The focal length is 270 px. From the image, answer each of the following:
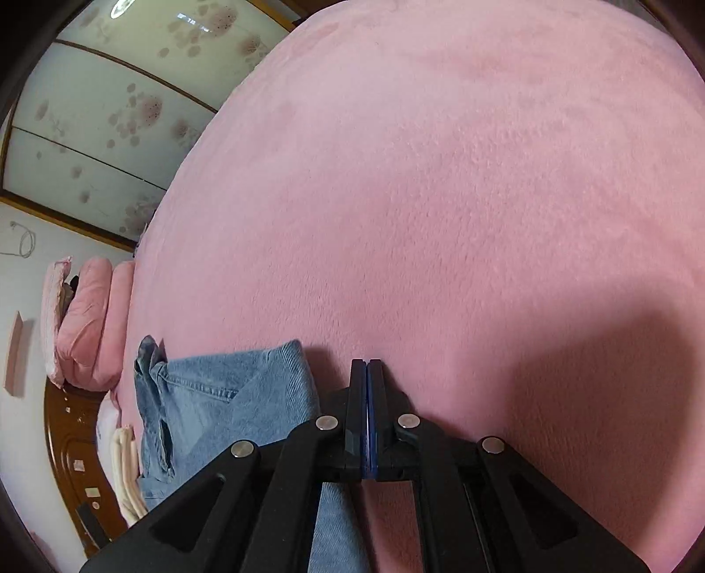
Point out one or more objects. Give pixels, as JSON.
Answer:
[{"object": "dark wooden headboard", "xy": [67, 458]}]

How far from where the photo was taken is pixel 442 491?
0.154ft

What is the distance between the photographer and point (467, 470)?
6.0cm

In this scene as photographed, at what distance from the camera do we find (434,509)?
43mm

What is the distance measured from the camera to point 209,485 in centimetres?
5.0

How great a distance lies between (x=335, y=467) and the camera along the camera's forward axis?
0.205 ft

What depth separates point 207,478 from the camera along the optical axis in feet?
0.167

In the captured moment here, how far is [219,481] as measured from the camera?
5.2 cm

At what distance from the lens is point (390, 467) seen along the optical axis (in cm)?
6.2
